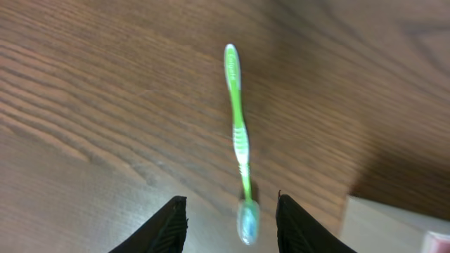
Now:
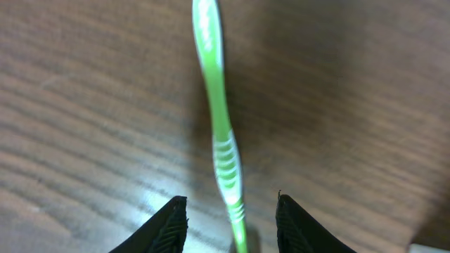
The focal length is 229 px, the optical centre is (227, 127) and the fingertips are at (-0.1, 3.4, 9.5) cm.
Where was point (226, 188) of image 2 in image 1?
[240, 154]
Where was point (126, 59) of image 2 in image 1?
[186, 82]
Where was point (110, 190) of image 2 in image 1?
[171, 157]
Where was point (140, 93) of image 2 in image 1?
[193, 101]
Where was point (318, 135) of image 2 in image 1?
[292, 129]
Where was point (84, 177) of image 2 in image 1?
[157, 148]
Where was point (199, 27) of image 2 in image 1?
[227, 68]
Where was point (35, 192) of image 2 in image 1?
[128, 155]
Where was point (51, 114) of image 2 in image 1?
[142, 111]
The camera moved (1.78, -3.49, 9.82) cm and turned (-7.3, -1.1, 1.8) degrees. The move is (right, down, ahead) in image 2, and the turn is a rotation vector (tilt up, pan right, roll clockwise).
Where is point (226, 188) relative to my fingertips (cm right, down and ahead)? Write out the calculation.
Match in image 1: (240, 154)
Lens distortion: small
Without the rotation = (240, 154) rotated by (7.3, 1.1, -1.8) degrees = (245, 124)
Disparity in y = 124 - 188 = -64 px
Pixels from centre = 124 - 127 = -3 px
Depth = (focal length * move down - pixels from centre * move ahead) / disparity = (229 * (-3.49) - (-3) * 9.82) / (-64) = (-799.21 - (-29.46)) / (-64) = -769.75 / (-64) = 12.0 cm
Right of the camera = (x - centre x) * depth / focal length = (226 - 227) * 12.0 / 229 = -0.1 cm
Down from the camera = (y - centre y) * depth / focal length = (188 - 127) * 12.0 / 229 = 3.2 cm
From the fingertips = (right, down, depth) - fingertips = (-0.1, 3.2, 12.0) - (-0.1, 3.4, 9.5) = (0.0, -0.2, 2.5) cm
If I closed now, would that point be between the fingertips? no
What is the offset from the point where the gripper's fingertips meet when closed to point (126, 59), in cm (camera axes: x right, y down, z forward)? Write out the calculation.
Match in image 1: (186, 82)
Lens distortion: small
Without the rotation = (186, 82) rotated by (7.3, 1.1, -1.8) degrees = (187, 52)
Disparity in x = 187 - 126 = 61 px
Pixels from centre = 187 - 227 = -40 px
Depth = (focal length * move right - pixels from centre * move ahead) / disparity = (229 * 1.78 - (-40) * 9.82) / 61 = (407.62 - (-392.8)) / 61 = 800.42 / 61 = 13.1 cm
Right of the camera = (x - centre x) * depth / focal length = (126 - 227) * 13.1 / 229 = -5.8 cm
Down from the camera = (y - centre y) * depth / focal length = (59 - 127) * 13.1 / 229 = -3.9 cm
From the fingertips = (right, down, depth) - fingertips = (-5.8, -3.9, 13.1) - (-0.1, 3.4, 9.5) = (-5.7, -7.3, 3.6) cm
If I closed now, would that point be between the fingertips? no
